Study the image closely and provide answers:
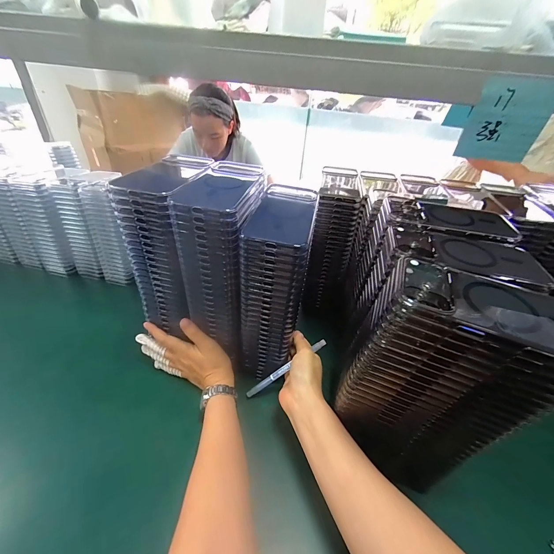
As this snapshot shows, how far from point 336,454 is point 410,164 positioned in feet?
5.486

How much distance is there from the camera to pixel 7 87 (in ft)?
3.022

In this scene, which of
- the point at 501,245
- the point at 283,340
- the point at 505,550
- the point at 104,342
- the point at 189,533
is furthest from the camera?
the point at 104,342

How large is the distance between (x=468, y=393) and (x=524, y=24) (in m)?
0.349

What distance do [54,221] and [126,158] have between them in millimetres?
994

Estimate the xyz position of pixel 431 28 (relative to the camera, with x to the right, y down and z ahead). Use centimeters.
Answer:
(16.4, -26.4, 28.4)

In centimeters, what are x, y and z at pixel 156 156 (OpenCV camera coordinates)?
(-67.6, -67.9, 150.3)

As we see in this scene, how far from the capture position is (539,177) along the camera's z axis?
2.665 feet

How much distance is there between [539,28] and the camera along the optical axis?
0.253m

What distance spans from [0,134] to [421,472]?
1.522 meters

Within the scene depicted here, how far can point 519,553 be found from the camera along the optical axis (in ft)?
1.488

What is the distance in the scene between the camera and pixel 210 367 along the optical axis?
1.331 ft

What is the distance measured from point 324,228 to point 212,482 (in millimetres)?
419

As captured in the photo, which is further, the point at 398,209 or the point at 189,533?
the point at 398,209

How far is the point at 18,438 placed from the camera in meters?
0.610

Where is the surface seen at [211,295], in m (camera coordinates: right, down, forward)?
(-0.090, 0.025, 0.366)

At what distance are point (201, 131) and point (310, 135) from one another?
1126 mm

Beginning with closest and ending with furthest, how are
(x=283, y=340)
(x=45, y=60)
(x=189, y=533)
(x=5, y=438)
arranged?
1. (x=189, y=533)
2. (x=283, y=340)
3. (x=5, y=438)
4. (x=45, y=60)

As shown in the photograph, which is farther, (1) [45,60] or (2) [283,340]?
(1) [45,60]

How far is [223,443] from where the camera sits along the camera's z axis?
323 millimetres

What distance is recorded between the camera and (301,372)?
0.359 metres

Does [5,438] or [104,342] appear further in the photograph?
[104,342]

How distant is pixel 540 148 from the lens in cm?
90.6
